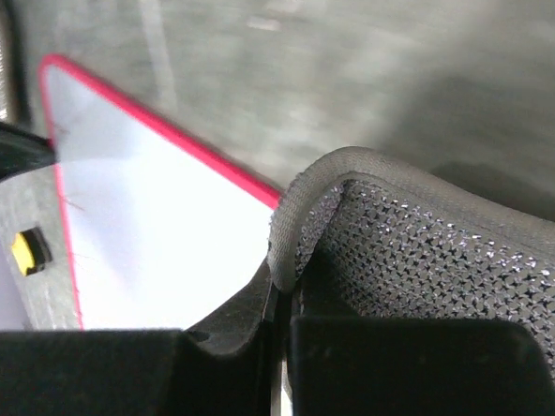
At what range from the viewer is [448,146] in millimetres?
107

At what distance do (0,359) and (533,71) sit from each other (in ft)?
0.348

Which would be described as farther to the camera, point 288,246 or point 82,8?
point 82,8

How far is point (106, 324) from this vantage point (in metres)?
0.373

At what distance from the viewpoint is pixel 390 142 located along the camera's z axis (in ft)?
0.393

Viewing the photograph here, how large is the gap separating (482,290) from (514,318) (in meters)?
0.010

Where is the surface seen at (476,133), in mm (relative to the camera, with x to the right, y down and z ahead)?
(52, -19, 101)

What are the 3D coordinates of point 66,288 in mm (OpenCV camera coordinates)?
(-216, 82, 435)

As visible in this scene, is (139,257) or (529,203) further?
(139,257)

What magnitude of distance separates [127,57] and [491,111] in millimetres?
178

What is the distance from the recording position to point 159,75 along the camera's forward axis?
0.194 metres

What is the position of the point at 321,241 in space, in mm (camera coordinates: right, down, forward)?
(13, 10, 117)

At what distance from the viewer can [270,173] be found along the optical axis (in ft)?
0.530

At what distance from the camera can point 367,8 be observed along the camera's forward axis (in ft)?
0.369

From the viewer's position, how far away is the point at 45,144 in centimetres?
30.7

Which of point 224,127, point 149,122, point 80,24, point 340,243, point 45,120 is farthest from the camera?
point 45,120

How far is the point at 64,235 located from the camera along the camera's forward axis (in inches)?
14.90

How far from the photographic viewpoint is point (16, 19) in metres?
0.297

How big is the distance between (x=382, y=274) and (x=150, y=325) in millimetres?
233

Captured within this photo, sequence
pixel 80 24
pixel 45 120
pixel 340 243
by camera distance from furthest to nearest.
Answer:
pixel 45 120, pixel 80 24, pixel 340 243

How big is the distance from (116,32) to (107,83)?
3.3cm

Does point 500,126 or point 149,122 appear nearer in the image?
point 500,126

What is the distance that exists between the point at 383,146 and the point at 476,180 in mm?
29
